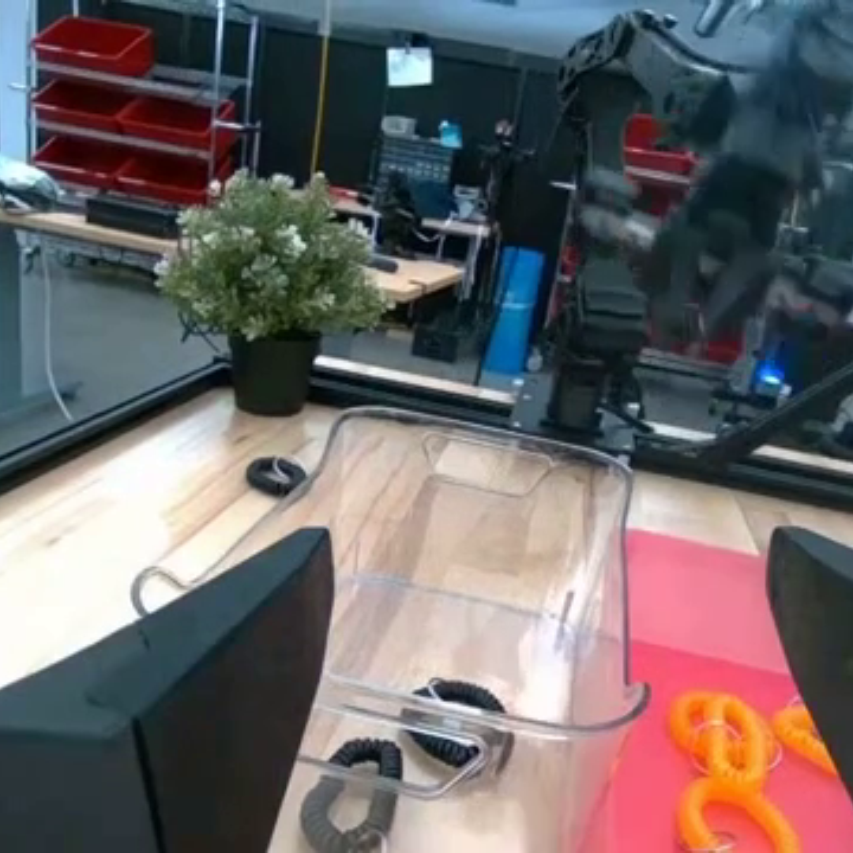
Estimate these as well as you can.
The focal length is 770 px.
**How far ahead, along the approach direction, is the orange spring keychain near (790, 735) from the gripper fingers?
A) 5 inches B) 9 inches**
B)

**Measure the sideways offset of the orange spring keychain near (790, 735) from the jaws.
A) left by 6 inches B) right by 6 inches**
B)

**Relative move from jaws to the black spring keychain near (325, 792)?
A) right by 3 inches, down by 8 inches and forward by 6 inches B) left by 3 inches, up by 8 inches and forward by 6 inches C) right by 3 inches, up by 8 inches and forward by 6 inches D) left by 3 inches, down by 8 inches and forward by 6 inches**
D)

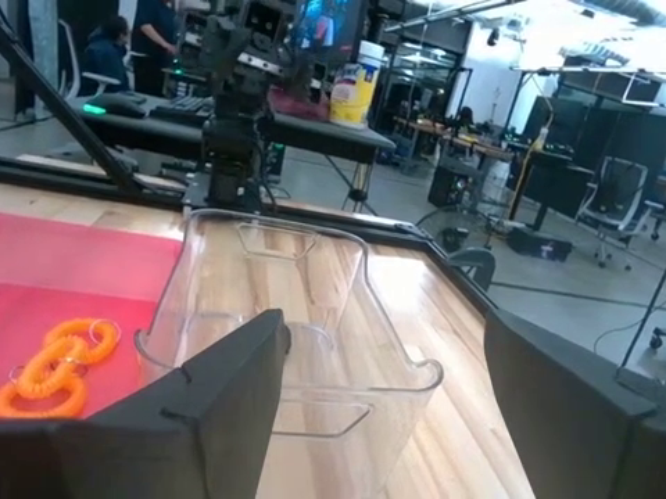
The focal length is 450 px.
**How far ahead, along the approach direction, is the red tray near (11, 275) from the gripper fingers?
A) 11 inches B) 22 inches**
A)

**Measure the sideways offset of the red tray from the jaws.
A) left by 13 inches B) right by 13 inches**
A)

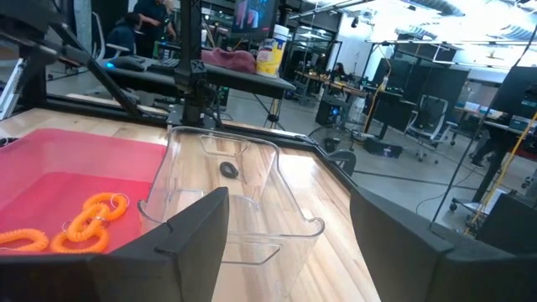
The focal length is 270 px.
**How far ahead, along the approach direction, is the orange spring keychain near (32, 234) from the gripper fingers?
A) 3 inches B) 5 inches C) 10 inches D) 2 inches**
B)

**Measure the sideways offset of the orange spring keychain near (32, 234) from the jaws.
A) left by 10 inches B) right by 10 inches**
A)

